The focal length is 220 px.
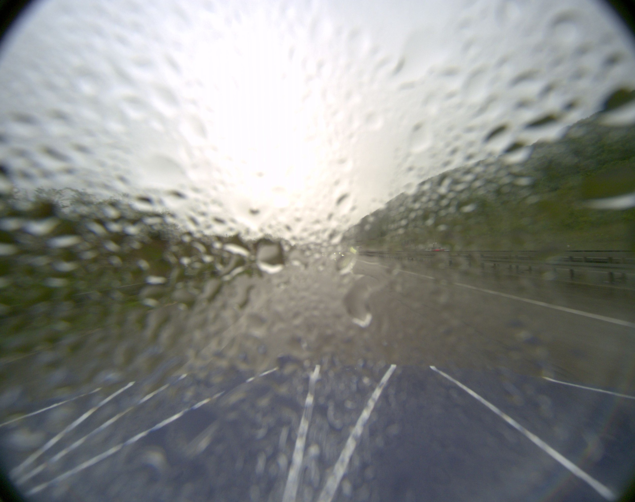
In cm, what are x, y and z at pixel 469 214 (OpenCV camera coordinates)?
(4821, -1238, 7133)

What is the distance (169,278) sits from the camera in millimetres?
13049

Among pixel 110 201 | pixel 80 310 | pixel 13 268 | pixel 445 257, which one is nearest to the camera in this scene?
pixel 80 310

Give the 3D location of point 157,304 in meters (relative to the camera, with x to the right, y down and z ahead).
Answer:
(-5.32, 1.66, 7.35)

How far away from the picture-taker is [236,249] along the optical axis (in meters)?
30.3

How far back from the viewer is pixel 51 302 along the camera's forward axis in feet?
23.3

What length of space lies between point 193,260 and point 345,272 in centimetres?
1205

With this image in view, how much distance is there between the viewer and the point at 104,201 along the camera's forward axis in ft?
47.7

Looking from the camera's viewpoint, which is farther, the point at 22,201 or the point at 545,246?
the point at 545,246

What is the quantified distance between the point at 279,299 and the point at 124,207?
1422 cm

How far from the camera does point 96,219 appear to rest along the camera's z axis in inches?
525

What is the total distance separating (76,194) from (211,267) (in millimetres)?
8826

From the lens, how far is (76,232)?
12.0 metres

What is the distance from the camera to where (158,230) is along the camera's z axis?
18.1m

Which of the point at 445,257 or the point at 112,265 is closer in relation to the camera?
the point at 112,265

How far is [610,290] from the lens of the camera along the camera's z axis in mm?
7792

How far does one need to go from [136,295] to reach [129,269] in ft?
22.9

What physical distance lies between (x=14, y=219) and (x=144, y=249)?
535 centimetres

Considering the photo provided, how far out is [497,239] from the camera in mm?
43607

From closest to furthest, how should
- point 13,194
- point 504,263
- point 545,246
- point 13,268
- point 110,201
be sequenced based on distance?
point 13,268 → point 13,194 → point 504,263 → point 110,201 → point 545,246

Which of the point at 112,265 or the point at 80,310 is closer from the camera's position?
the point at 80,310

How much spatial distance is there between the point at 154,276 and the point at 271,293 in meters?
7.83

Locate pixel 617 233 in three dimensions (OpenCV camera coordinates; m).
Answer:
(35.40, -2.38, 26.38)
